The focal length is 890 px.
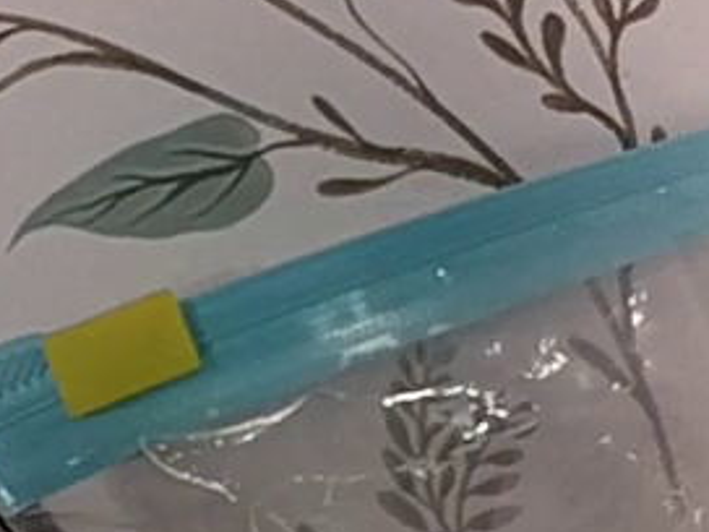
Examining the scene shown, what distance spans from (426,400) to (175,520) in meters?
0.034

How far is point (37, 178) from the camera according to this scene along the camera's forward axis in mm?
109

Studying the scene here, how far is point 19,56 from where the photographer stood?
0.369ft

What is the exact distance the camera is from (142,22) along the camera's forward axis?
0.114 meters

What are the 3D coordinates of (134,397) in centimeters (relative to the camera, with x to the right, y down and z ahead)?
(-2.6, 1.5, 10.2)

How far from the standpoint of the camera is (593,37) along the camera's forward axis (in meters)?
0.117

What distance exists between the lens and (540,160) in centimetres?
11.3

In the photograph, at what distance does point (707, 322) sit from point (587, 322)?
17 mm

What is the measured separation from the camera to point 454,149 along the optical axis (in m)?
0.112

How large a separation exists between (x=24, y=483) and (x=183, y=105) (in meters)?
0.051

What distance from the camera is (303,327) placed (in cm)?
10.6

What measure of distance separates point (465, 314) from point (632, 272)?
0.023 meters

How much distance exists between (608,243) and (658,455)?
28 mm

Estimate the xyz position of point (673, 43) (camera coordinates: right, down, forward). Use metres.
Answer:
(0.045, -0.032, 0.117)

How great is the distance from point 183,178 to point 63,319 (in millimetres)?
23

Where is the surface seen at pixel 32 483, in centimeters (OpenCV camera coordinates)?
(-3.9, 2.6, 10.0)

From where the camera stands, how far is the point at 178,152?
0.363 ft

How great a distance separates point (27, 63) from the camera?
112mm
